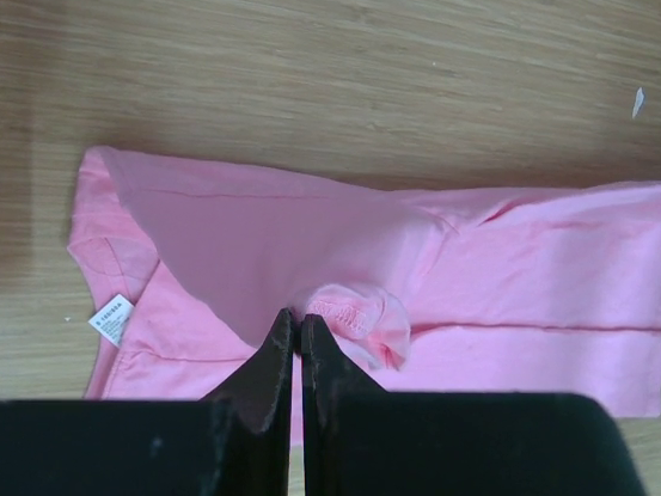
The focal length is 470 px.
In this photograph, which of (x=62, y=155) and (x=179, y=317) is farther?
(x=179, y=317)

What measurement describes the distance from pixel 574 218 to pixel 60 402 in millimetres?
520

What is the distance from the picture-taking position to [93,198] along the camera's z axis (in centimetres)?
31.5

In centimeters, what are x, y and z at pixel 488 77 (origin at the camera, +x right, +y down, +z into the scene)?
(13.6, -14.7, 41.2)

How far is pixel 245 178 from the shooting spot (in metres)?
0.343

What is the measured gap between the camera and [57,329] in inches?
12.74

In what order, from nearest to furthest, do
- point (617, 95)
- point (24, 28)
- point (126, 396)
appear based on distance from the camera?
point (24, 28), point (126, 396), point (617, 95)

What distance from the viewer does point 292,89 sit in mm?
352

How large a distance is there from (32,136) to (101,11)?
9.2 cm

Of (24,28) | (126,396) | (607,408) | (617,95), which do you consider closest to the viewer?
(24,28)

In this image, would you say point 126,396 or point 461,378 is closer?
point 126,396

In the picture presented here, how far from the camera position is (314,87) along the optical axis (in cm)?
35.8

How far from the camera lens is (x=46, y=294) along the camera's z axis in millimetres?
316

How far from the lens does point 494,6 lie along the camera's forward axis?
40.2 centimetres

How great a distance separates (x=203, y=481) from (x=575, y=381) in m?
0.589

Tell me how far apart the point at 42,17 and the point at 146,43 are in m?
0.062

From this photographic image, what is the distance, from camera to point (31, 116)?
0.966ft

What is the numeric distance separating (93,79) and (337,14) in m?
0.180

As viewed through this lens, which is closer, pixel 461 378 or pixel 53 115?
pixel 53 115

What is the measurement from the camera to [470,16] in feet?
1.297

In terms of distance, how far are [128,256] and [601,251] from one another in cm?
46.5

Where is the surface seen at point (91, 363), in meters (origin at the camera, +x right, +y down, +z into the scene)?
(-0.177, 0.086, 0.337)

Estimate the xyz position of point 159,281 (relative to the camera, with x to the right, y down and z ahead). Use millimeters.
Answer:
(-127, 25, 342)
